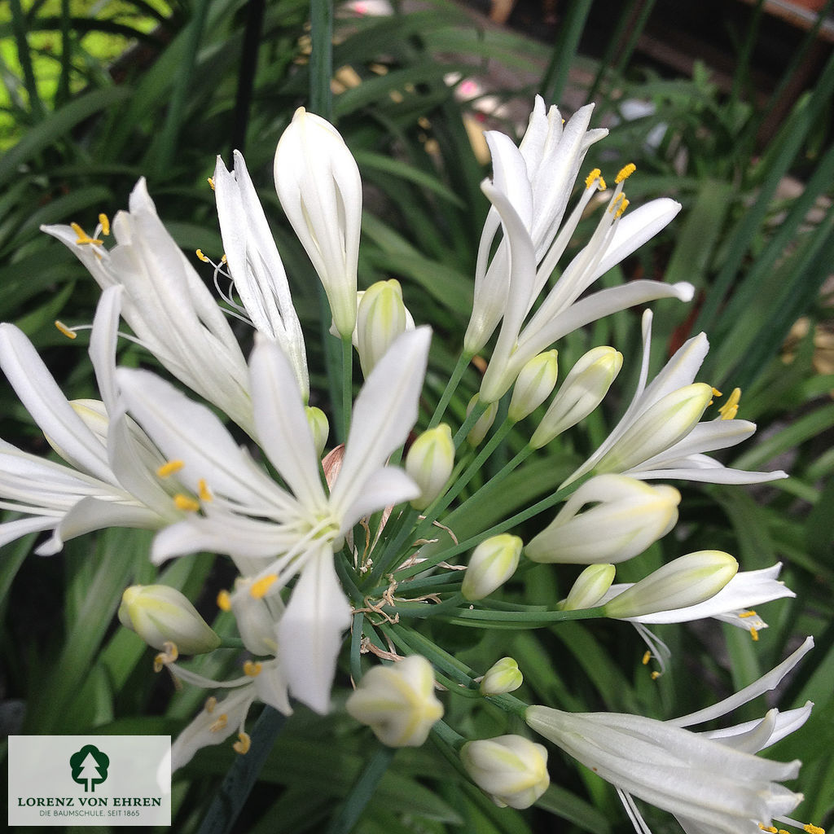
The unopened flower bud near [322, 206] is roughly 1.4 cm across.
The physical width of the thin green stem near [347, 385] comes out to 0.2 cm.
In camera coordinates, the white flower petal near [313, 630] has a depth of 14.3 cm.
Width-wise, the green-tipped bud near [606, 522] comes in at 1.4 cm.
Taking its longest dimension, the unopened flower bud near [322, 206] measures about 4.4 cm.
